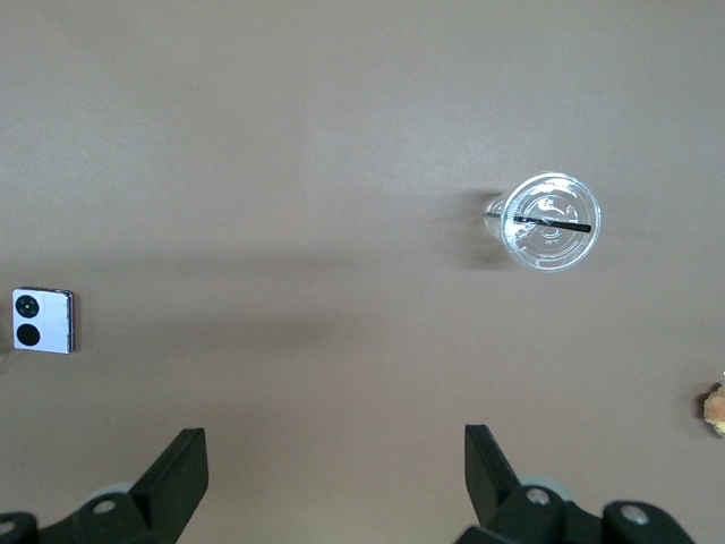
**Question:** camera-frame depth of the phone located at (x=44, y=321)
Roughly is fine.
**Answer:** 59 cm.

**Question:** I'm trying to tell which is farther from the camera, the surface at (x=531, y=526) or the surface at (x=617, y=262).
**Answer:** The surface at (x=617, y=262).

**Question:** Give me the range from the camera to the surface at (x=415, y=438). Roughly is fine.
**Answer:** 62 cm.

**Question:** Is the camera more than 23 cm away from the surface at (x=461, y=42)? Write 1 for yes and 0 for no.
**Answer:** 1

